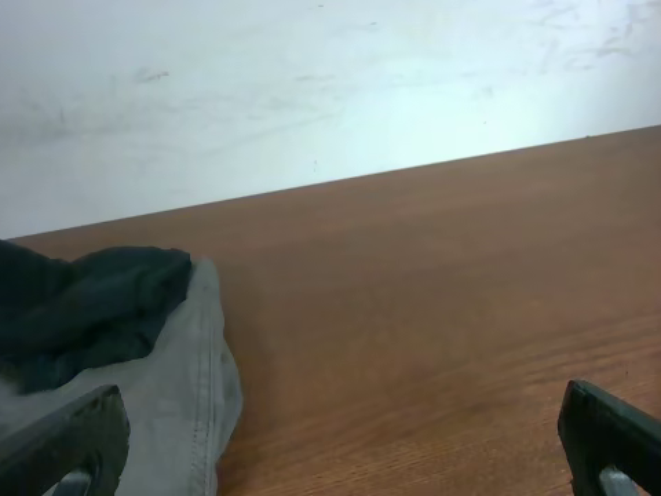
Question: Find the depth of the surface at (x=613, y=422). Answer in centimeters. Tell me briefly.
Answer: The distance from the camera to the surface at (x=613, y=422) is 7.5 cm.

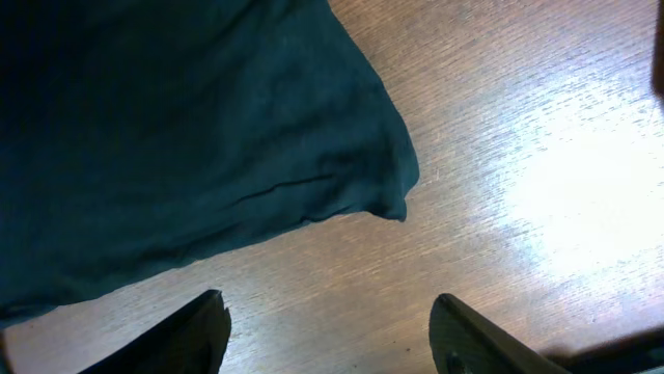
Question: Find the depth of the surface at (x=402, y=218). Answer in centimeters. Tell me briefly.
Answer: The distance from the camera to the surface at (x=402, y=218) is 21.4 cm.

